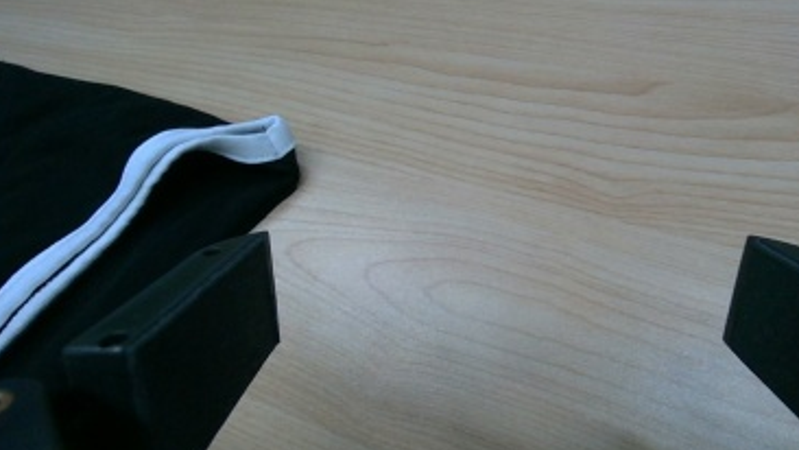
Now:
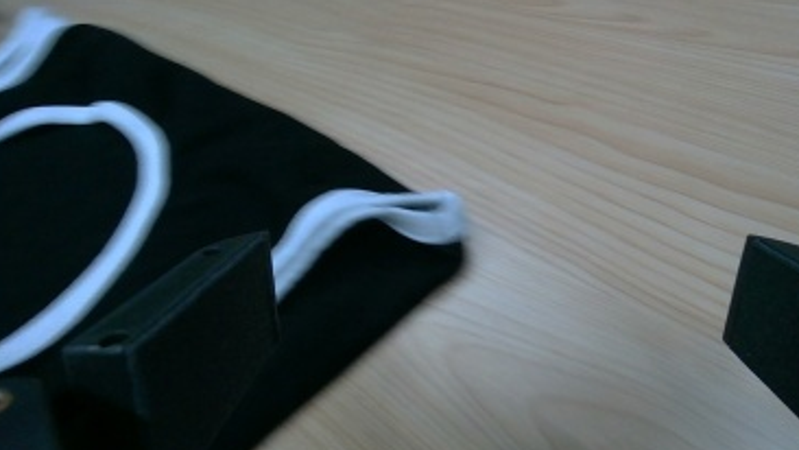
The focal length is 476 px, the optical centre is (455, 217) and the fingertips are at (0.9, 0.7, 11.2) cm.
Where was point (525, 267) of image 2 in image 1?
[355, 172]
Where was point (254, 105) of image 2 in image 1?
[78, 83]
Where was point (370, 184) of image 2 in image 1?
[194, 124]
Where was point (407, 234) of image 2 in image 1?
[236, 158]
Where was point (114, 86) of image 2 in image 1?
out of view
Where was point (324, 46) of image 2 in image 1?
[152, 28]
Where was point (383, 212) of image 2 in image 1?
[206, 142]
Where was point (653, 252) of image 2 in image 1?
[469, 141]
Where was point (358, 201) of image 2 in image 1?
[180, 137]
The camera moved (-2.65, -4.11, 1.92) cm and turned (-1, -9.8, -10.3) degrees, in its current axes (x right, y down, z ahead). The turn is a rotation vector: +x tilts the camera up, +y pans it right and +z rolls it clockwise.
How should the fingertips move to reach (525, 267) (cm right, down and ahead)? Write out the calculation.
Same point in image 1: (355, 172)
Lens distortion: small
With the camera's turn undone = (355, 172) rotated by (1, 9.8, 10.3) degrees = (447, 155)
Disparity in y = 155 − 267 = -112 px
Pixels from centre = 155 − 217 = -62 px
Depth = (focal length × move down − pixels from centre × move ahead) / disparity = (476 × (-4.11) − (-62) × 1.92) / (-112) = (-1956.36 − (-119.04)) / (-112) = -1837.32 / (-112) = 16.4 cm
Right of the camera = (x − centre x) × depth / focal length = (525 − 455) × 16.4 / 476 = 2.4 cm
Down from the camera = (y − centre y) × depth / focal length = (267 − 217) × 16.4 / 476 = 1.7 cm
Offset = (right, down, depth) − fingertips = (2.4, 1.7, 16.4) − (0.9, 0.7, 11.2) = (1.5, 1.0, 5.2) cm
Between the fingers? no
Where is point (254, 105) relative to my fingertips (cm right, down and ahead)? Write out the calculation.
Same point in image 1: (78, 83)
Lens distortion: small
With the camera's turn undone = (78, 83) rotated by (1, 9.8, 10.3) degrees = (220, 36)
Disparity in y = 36 − 105 = -69 px
Pixels from centre = 36 − 217 = -181 px
Depth = (focal length × move down − pixels from centre × move ahead) / disparity = (476 × (-4.11) − (-181) × 1.92) / (-69) = (-1956.36 − (-347.52)) / (-69) = -1608.84 / (-69) = 23.3 cm
Right of the camera = (x − centre x) × depth / focal length = (254 − 455) × 23.3 / 476 = -9.8 cm
Down from the camera = (y − centre y) × depth / focal length = (105 − 217) × 23.3 / 476 = -5.5 cm
Offset = (right, down, depth) − fingertips = (-9.8, -5.5, 23.3) − (0.9, 0.7, 11.2) = (-10.7, -6.2, 12.1) cm
Between the fingers? no
